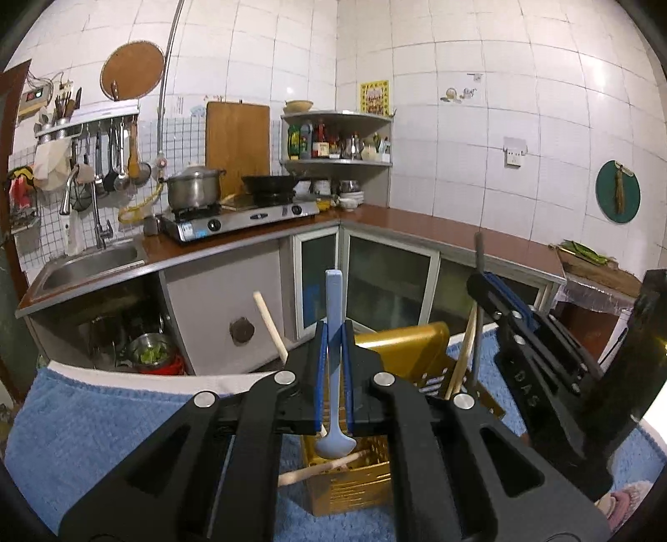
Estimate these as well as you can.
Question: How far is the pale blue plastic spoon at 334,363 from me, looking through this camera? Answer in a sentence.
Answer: It's about 0.12 meters away.

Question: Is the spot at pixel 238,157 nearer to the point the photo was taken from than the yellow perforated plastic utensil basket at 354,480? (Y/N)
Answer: N

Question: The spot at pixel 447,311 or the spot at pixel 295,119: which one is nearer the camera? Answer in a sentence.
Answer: The spot at pixel 447,311 is the nearer one.

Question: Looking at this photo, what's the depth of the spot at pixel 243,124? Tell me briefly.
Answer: About 1.32 meters.

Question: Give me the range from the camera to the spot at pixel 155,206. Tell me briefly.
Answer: 1.08 meters.

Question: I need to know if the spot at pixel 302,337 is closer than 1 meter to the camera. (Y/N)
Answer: N

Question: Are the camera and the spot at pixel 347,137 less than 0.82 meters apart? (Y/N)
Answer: N

